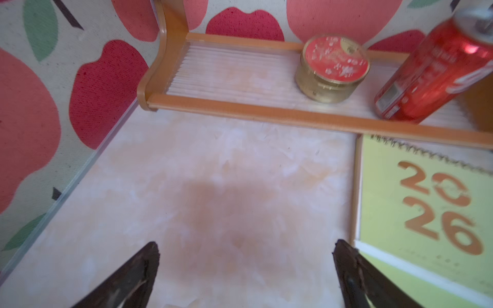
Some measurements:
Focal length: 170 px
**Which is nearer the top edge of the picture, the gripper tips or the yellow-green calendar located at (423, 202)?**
the yellow-green calendar located at (423, 202)

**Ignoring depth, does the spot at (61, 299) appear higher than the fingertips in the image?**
no

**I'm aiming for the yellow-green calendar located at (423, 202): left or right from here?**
right

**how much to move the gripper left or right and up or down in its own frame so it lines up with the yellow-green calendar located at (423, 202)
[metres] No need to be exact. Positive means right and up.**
[0.19, -0.04]

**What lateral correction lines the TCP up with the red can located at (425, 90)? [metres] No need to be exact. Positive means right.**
0.21

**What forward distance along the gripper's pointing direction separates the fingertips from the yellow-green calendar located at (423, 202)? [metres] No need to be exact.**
0.08

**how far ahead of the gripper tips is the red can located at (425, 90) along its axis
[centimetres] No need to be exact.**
14

